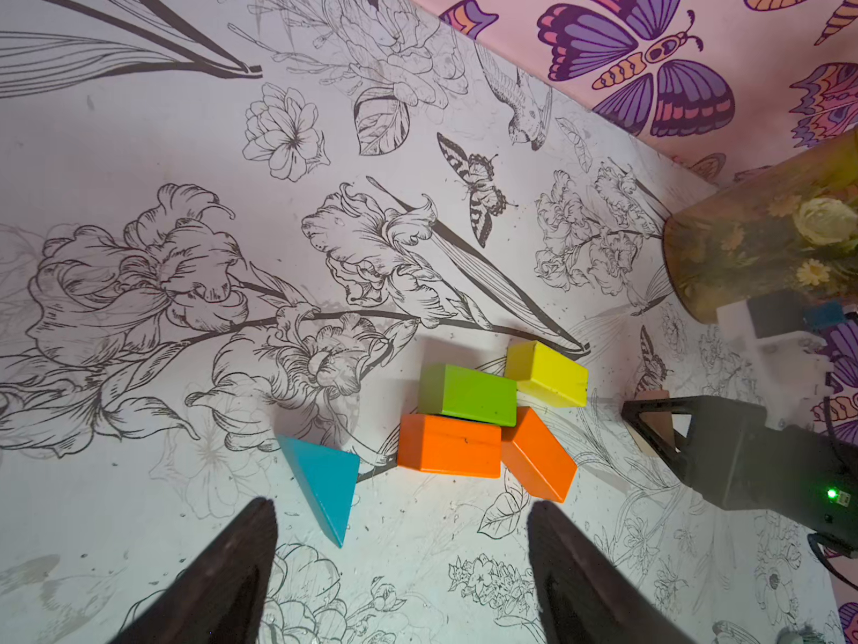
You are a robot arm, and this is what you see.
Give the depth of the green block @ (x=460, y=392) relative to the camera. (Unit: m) 0.230
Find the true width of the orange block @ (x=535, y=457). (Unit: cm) 3.9
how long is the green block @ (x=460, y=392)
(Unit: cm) 6.8
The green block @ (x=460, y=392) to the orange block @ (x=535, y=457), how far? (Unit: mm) 74
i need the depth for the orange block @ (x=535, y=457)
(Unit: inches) 9.8
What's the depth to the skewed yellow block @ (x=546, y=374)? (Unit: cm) 27.0
